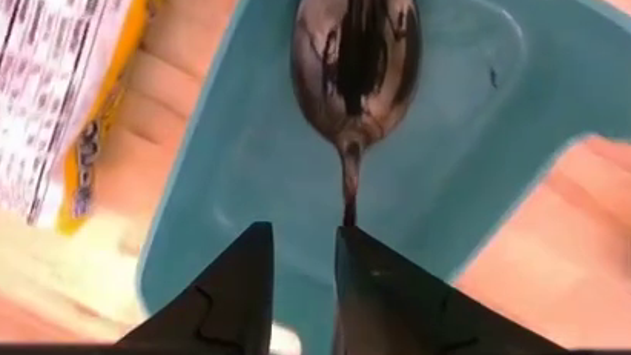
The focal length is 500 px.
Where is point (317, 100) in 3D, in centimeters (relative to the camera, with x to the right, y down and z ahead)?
(0.0, -2.5, 16.1)

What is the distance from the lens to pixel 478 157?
0.617 ft

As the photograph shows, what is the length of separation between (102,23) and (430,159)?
126 millimetres

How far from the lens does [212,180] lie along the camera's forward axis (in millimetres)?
200

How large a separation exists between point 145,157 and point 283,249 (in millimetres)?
73

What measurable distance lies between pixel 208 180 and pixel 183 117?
0.092 feet

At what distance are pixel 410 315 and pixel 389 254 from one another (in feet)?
0.072

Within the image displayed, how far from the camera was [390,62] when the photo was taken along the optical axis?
0.156 meters

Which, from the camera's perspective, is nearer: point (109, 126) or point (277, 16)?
point (277, 16)

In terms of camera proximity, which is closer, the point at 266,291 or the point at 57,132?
the point at 266,291

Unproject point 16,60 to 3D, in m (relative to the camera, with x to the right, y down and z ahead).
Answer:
(-0.094, -0.037, 0.146)

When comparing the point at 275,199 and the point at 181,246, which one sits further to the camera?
the point at 275,199

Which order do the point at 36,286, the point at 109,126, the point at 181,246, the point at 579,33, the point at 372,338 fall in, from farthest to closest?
the point at 36,286, the point at 109,126, the point at 181,246, the point at 579,33, the point at 372,338

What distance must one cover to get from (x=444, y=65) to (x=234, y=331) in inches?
5.49

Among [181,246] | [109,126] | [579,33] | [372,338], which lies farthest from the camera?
[109,126]

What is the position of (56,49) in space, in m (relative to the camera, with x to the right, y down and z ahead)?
(-0.082, -0.040, 0.148)

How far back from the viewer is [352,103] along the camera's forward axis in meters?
0.159

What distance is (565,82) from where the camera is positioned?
160 mm

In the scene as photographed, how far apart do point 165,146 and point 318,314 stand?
0.095 metres

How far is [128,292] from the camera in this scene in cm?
25.1

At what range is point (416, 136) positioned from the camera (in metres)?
0.190

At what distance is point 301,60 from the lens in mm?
160

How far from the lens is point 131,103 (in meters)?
0.196
